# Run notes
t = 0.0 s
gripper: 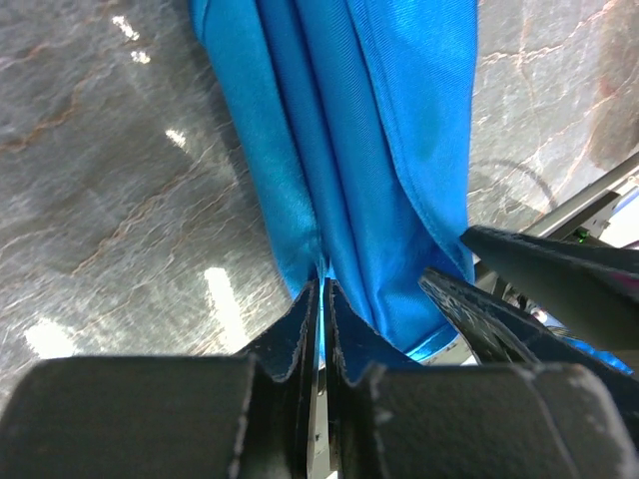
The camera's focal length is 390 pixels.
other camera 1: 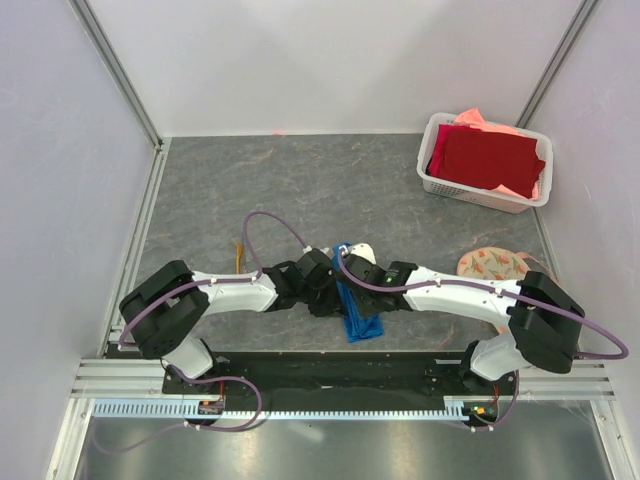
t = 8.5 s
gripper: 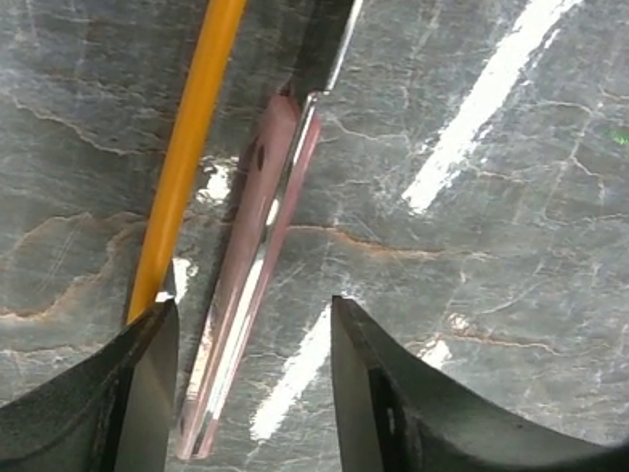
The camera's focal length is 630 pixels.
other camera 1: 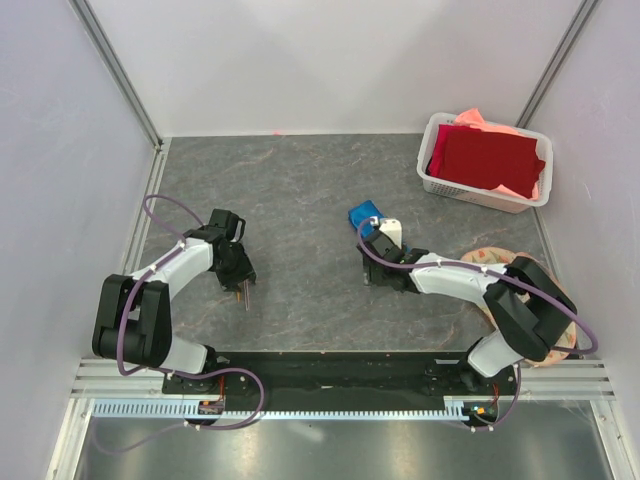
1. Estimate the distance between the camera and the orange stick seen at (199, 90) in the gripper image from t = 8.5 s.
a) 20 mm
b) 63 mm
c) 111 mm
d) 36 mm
c
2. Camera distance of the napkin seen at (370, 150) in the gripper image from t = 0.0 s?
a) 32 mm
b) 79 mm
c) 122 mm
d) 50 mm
c
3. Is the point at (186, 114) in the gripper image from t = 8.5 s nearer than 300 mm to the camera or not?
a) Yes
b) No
a
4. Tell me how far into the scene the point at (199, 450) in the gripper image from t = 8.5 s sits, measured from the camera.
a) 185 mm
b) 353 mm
a
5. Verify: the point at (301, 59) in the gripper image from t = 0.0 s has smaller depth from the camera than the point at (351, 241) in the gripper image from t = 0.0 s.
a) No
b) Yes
b
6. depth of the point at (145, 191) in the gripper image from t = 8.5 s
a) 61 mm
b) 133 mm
b
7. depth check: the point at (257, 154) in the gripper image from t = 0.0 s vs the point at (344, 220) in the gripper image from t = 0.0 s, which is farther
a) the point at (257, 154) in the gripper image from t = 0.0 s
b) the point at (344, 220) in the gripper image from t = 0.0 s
b
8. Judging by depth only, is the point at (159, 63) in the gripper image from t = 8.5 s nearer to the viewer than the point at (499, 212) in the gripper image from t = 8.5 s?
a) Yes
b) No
a
